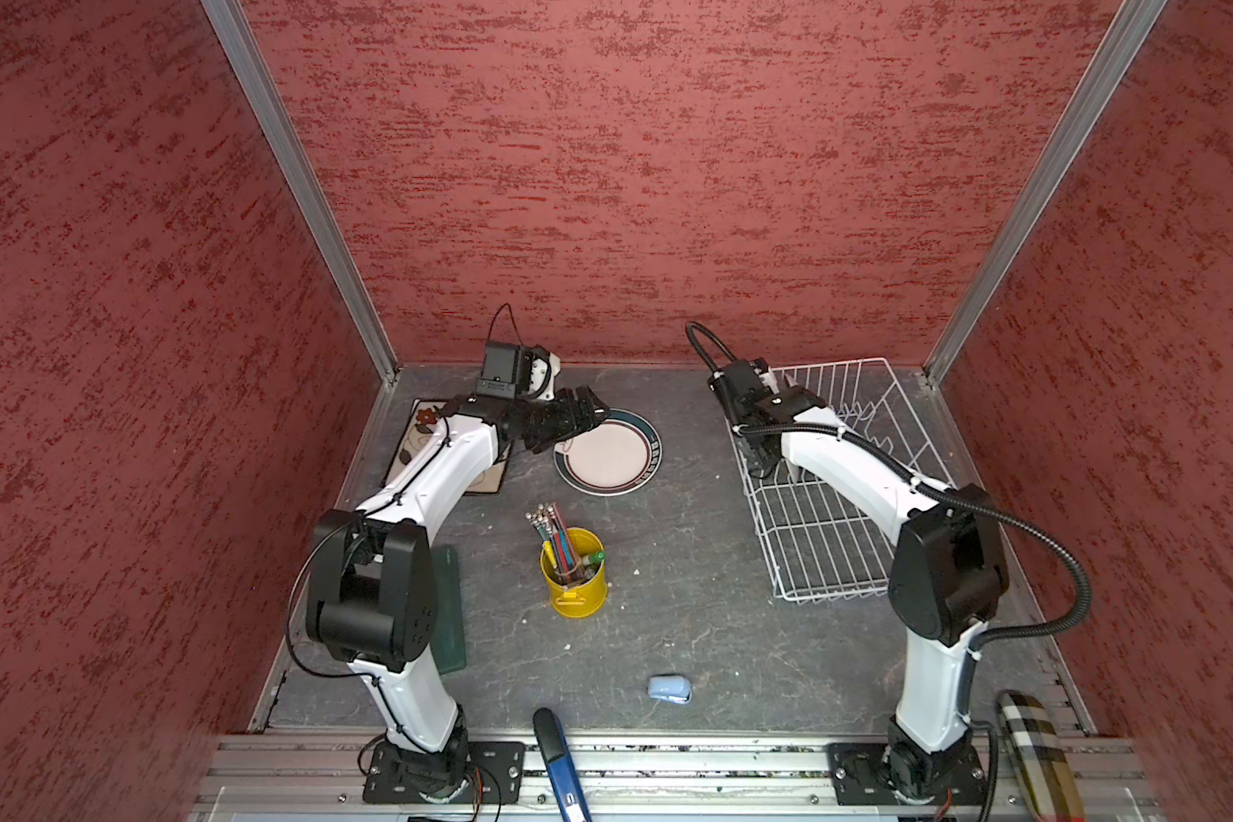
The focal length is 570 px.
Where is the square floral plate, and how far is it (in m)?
(492, 479), 1.025 m
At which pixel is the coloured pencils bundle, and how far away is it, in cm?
(552, 528), 80.4 cm
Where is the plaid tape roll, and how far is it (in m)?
(1045, 768), 0.731 m
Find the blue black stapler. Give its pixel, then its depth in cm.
(545, 720), 74.6 cm
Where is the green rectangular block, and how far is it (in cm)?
(447, 654), 83.9 cm
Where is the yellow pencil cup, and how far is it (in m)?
(576, 586), 0.803 m
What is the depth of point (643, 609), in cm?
90.3
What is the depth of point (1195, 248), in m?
0.70
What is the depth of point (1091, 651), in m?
0.85
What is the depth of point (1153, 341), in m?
0.76
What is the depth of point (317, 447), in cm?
101.0
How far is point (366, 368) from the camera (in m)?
1.22
